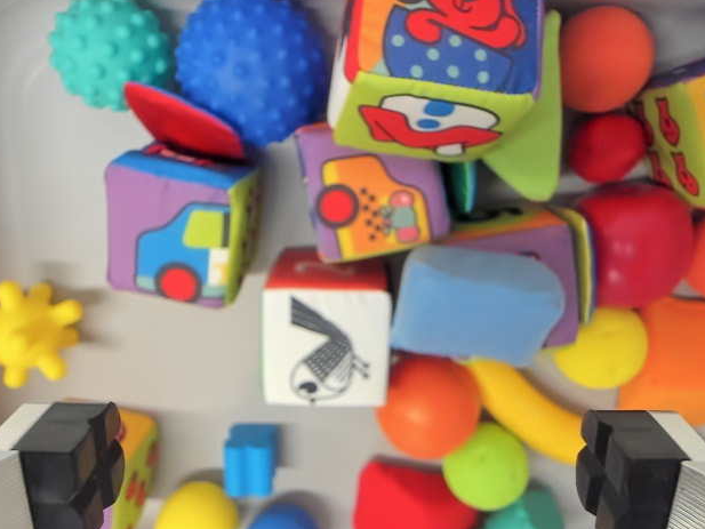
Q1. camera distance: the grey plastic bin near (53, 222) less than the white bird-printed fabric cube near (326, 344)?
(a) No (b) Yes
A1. (a) No

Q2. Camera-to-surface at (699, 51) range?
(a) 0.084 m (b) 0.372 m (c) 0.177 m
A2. (b) 0.372 m

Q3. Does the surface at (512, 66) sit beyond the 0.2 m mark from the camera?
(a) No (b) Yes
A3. (b) Yes

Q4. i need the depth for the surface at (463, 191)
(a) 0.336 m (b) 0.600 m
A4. (a) 0.336 m

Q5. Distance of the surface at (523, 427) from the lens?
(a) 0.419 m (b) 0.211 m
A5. (a) 0.419 m

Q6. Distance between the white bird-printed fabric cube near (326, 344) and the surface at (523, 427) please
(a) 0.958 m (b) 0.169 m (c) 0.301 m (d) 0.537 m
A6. (b) 0.169 m

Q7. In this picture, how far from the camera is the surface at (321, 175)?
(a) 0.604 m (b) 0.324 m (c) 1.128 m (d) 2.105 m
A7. (b) 0.324 m

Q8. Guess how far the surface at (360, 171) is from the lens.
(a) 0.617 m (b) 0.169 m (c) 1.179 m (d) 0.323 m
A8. (d) 0.323 m

